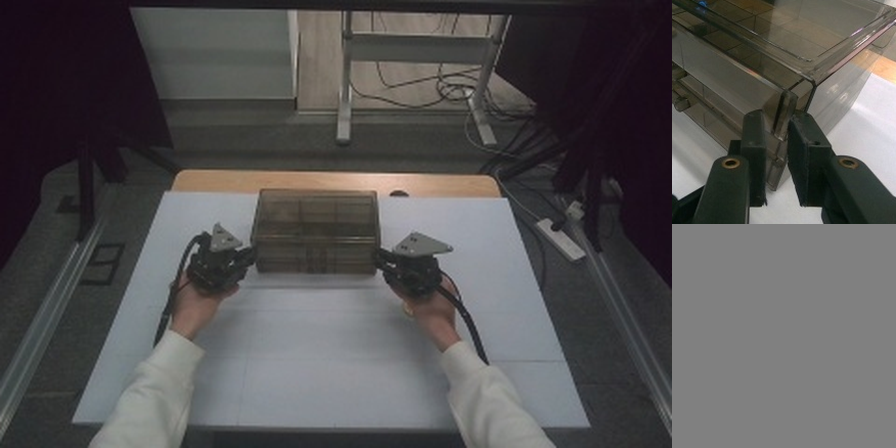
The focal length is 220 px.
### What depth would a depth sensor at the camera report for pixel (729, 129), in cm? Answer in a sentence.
The depth is 15.6 cm.

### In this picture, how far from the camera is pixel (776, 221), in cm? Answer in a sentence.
Pixel (776, 221) sits about 15.0 cm away.

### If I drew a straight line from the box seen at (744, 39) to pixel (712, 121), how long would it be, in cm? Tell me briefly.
approx 9.3 cm

